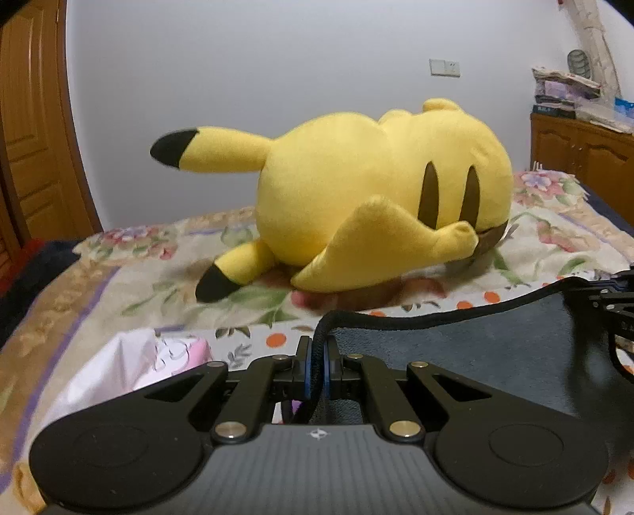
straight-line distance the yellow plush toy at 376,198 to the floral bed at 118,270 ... 49cm
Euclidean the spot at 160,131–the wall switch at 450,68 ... 148cm
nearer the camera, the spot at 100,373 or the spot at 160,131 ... the spot at 100,373
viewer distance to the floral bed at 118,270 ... 47cm
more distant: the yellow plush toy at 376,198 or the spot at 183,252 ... the spot at 183,252
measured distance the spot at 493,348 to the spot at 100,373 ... 27cm
